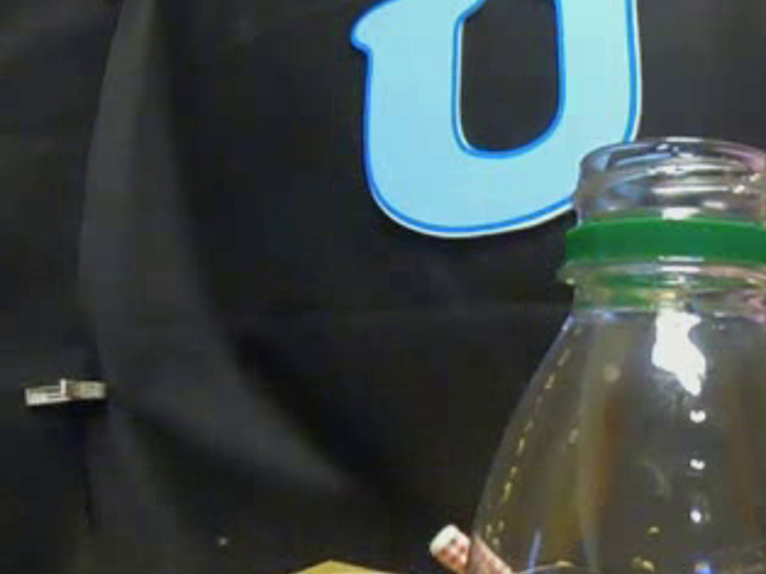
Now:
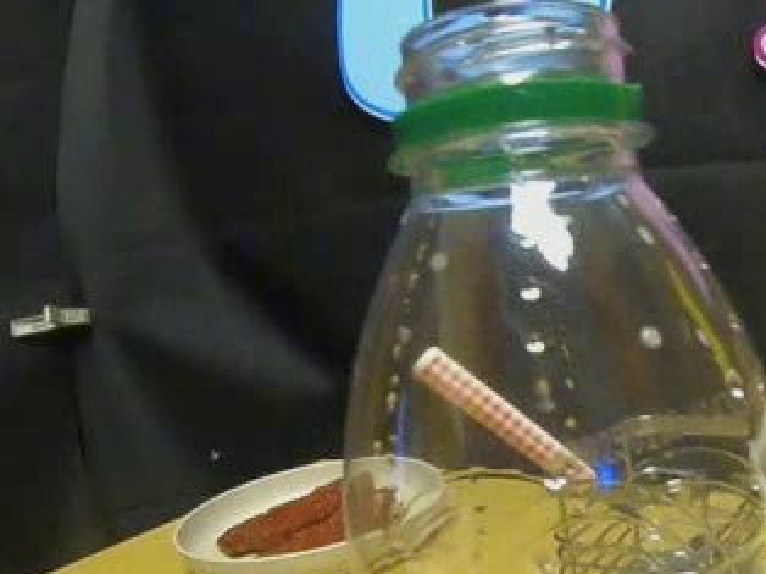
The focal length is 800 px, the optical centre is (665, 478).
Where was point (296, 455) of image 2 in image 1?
[299, 558]
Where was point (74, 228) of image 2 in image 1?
[93, 298]
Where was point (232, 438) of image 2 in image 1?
[240, 531]
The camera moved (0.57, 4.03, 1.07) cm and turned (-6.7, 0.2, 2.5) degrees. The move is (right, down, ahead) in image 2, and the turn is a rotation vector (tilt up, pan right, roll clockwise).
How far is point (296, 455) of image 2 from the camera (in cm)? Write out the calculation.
In image 1: (299, 558)
Lens distortion: too large to triangulate
Depth by eye ≈ 83.4 cm
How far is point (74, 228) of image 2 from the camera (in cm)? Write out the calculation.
In image 1: (93, 298)
Lens distortion: too large to triangulate
Depth by eye ≈ 77.9 cm
